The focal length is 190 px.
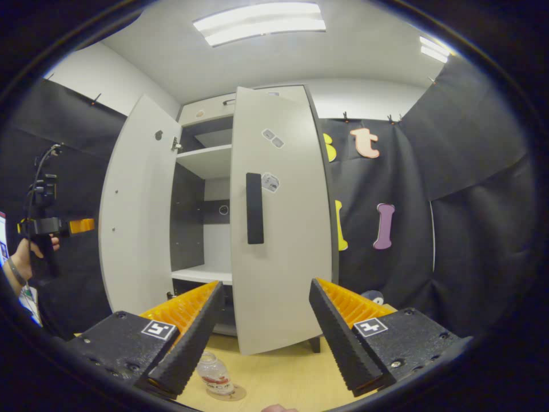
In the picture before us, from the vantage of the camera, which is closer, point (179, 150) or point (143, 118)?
point (143, 118)

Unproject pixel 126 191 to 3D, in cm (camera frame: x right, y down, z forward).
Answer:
(-36.7, -4.3, 34.8)

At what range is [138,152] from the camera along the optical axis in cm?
37.7

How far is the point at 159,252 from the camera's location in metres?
0.472

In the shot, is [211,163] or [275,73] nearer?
[211,163]

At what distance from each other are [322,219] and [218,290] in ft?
1.224

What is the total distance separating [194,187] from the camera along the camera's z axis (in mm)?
739

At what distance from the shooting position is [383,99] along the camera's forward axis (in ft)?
3.805

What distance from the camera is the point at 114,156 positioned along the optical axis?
11.53 inches

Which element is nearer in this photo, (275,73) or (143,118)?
(143,118)

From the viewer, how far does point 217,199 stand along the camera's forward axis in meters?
0.841

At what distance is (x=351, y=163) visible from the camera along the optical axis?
1058mm

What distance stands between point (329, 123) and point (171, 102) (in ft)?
5.569

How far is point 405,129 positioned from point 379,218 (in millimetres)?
792

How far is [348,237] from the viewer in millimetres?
978

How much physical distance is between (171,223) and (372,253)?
3.432ft

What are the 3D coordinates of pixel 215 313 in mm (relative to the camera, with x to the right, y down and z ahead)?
(-44, 93, 112)
